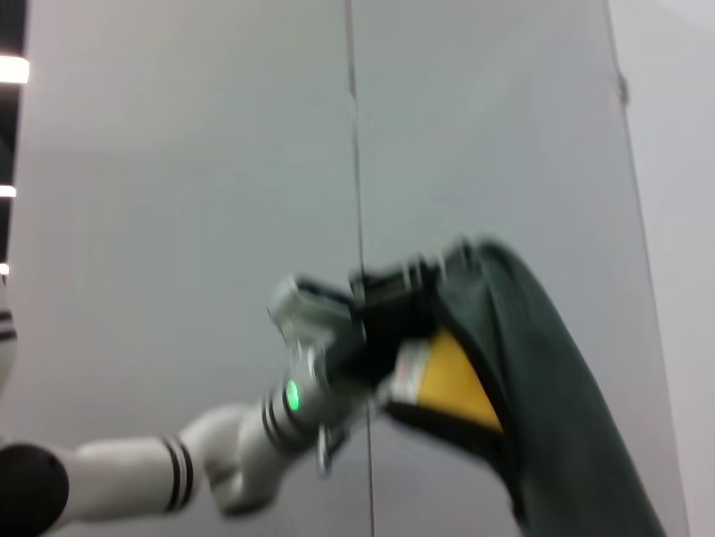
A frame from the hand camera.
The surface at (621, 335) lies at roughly 891 millimetres from the camera.
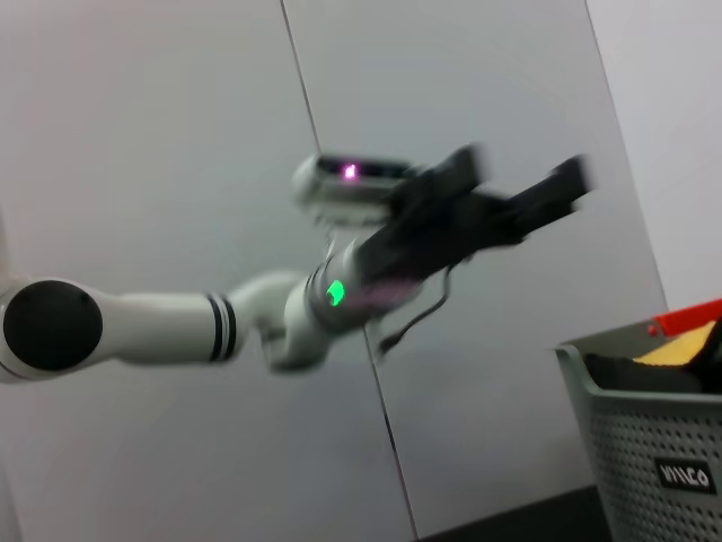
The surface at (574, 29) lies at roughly 915 millimetres from the camera.
